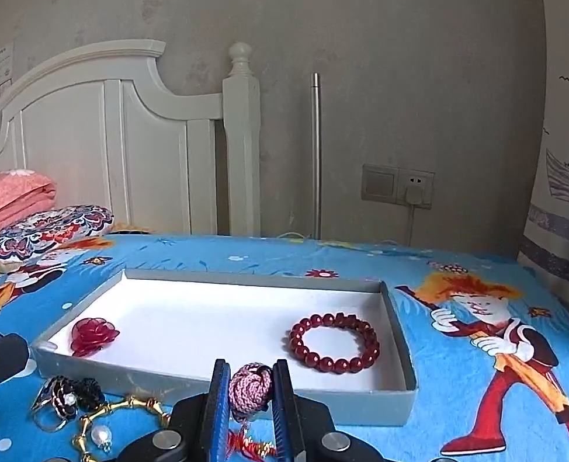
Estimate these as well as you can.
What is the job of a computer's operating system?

It manages the computer's hardware and lets other programs run on it.

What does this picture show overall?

A gripper holds a small knotted ball in front of a shallow box with a beaded bracelet in it, on a bed with a blue patterned cover.

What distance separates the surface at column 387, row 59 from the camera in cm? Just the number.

77.9

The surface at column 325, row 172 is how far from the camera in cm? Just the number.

89.9

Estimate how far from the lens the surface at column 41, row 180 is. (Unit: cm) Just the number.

110.6

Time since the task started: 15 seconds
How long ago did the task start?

The task started 15 seconds ago.

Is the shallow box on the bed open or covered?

Open, with no lid on

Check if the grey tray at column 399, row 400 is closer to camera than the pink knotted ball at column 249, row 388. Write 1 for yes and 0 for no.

0

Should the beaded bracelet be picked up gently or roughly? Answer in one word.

Gently

